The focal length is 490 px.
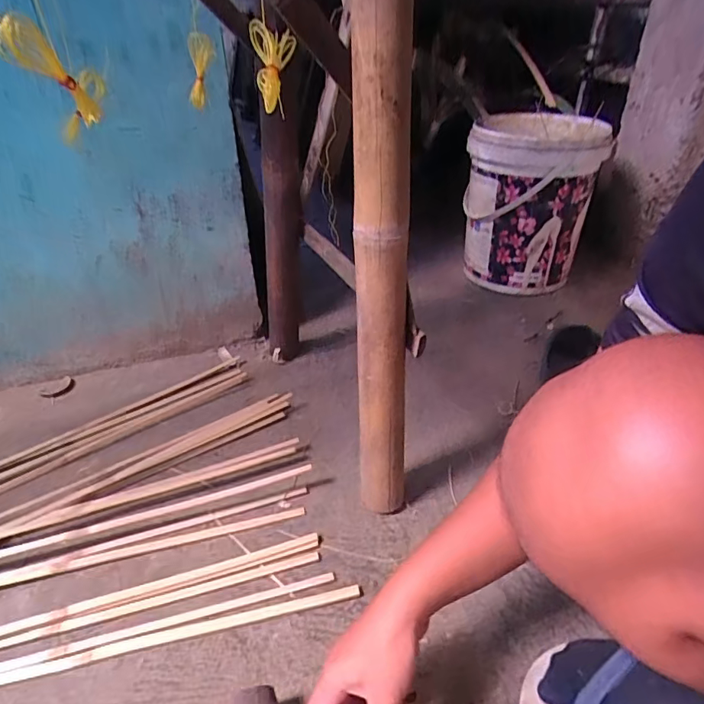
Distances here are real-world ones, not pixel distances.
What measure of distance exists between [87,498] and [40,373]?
0.360m

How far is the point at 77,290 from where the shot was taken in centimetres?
88.8

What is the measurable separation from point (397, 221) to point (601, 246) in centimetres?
130.9

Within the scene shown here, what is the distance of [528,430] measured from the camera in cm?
25.7

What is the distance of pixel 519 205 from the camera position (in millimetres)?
1118

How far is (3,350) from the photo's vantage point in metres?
0.888

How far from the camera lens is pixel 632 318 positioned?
325 millimetres

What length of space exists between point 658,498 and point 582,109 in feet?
5.216

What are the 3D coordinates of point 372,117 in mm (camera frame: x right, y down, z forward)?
(19, -218, 456)

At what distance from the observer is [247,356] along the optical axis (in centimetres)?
105.9

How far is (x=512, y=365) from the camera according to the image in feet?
3.323

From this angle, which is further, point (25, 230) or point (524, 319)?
point (524, 319)

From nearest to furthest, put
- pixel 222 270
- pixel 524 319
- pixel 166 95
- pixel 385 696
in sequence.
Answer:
pixel 385 696
pixel 166 95
pixel 222 270
pixel 524 319

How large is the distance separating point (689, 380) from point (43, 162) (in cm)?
86.2

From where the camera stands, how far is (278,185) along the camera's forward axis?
784mm

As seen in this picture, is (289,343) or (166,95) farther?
(289,343)

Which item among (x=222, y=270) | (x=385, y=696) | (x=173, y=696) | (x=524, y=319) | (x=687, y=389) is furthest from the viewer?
(x=524, y=319)

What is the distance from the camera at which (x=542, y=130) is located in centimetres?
125.1

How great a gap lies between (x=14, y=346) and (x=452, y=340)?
2.731 ft

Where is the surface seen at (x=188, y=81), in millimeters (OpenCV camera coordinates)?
(-253, -419, 760)

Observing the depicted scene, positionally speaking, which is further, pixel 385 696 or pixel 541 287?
pixel 541 287

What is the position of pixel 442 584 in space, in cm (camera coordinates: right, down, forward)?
(7.7, 19.8, 41.8)

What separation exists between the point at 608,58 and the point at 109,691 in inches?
67.14
